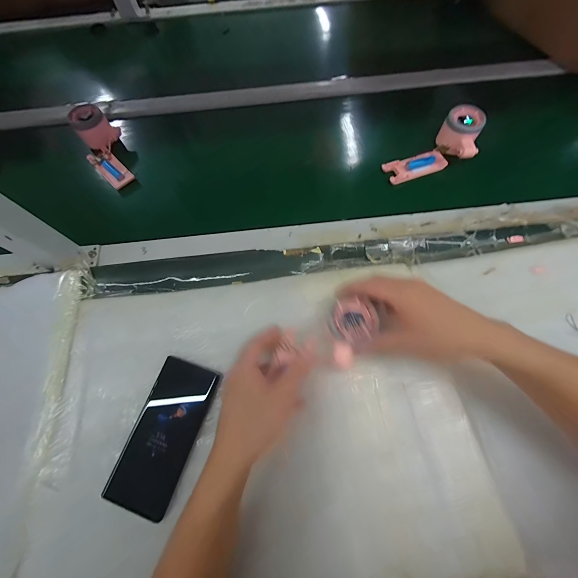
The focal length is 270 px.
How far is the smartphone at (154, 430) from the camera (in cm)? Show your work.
Edge pixels: (198, 364), (129, 511)
Physical size parallel to the image plane: about 18.7 cm
Size in the image = sqrt((198 - 129)^2 + (511 - 364)^2) = 162 px
Depth = focal length * physical size / size in the image = 270 * 18.7 / 162 = 31.2 cm
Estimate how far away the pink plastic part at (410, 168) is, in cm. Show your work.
Edge pixels: (385, 172), (443, 155)
Physical size parallel to the image plane: about 10.2 cm
Size in the image = sqrt((443 - 385)^2 + (172 - 155)^2) = 60 px
Depth = focal length * physical size / size in the image = 270 * 10.2 / 60 = 45.9 cm
